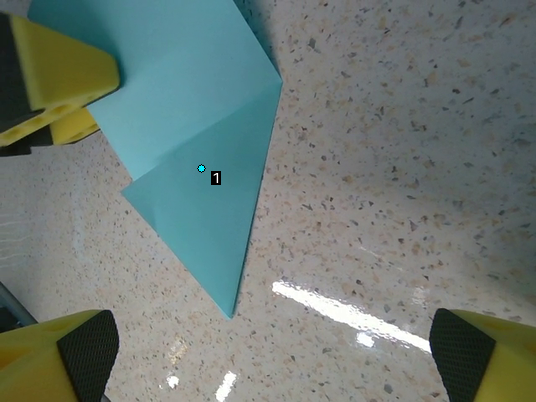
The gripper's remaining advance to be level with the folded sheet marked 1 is 9.1 centimeters.
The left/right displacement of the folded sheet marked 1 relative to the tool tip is 3.7 centimeters to the left.
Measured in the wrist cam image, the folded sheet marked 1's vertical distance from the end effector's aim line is 1.4 centimeters up.
